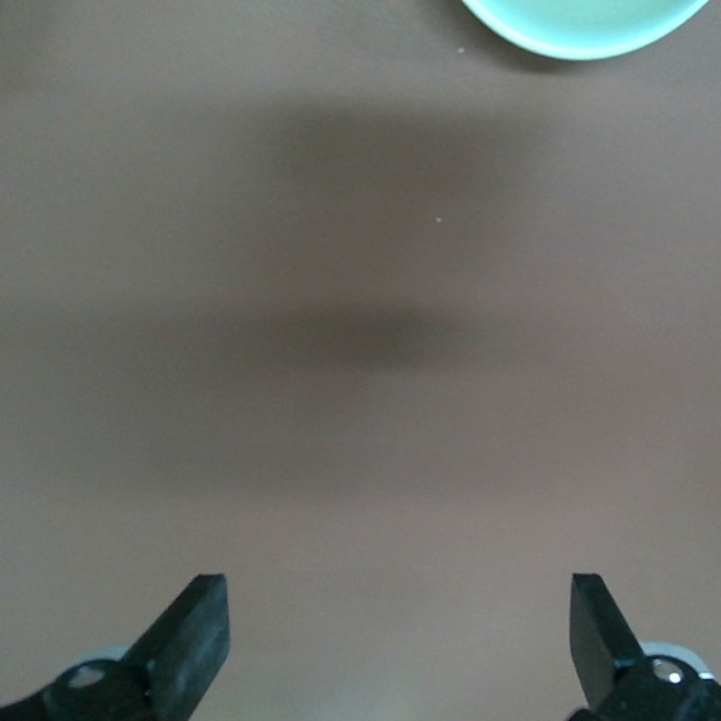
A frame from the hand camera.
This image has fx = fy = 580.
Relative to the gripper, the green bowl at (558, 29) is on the right.
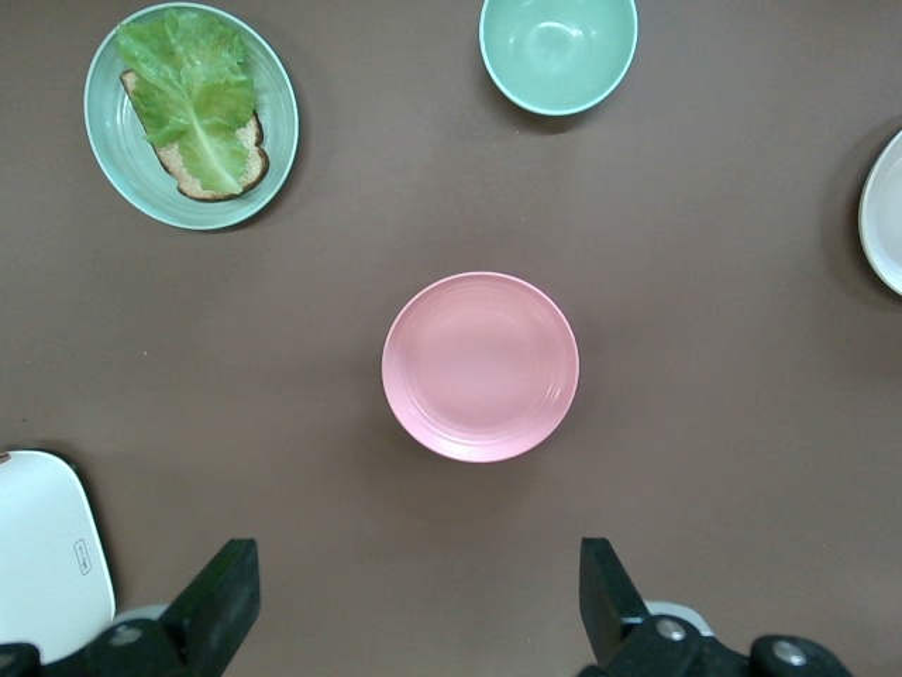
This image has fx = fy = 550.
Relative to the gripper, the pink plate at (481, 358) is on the right.
